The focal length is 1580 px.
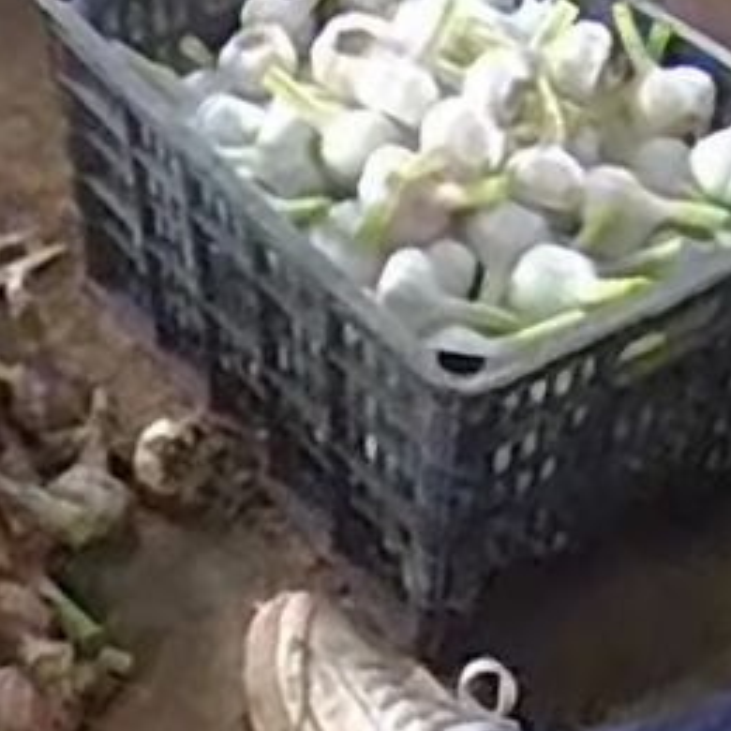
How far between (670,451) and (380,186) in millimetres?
230

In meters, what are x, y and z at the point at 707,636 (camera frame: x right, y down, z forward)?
(0.200, 0.159, 0.921)

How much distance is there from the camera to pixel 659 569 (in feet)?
2.981

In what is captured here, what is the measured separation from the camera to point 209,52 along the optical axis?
1.037m

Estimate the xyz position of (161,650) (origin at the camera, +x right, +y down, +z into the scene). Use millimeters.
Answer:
(-119, 167, 911)

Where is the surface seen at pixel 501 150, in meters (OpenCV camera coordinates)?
(0.072, -0.113, 0.841)

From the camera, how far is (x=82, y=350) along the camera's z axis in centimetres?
108.3

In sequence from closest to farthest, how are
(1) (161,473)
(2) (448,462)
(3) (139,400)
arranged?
1. (2) (448,462)
2. (1) (161,473)
3. (3) (139,400)

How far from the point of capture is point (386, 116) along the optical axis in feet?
2.925

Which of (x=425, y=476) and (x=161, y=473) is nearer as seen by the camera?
(x=425, y=476)

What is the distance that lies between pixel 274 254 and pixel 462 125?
12.1cm

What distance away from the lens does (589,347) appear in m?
0.767

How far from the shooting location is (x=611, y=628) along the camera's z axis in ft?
2.943

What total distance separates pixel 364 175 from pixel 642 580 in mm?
281

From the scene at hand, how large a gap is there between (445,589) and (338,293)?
177 mm

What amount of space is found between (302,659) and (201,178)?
0.278 meters

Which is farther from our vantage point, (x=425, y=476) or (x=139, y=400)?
(x=139, y=400)

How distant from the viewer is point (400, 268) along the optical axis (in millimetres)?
821

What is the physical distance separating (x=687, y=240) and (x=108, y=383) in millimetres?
399

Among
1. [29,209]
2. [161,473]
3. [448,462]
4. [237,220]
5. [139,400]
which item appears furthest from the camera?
[29,209]

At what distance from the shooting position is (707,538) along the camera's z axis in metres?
0.926

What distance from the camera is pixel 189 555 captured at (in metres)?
0.955
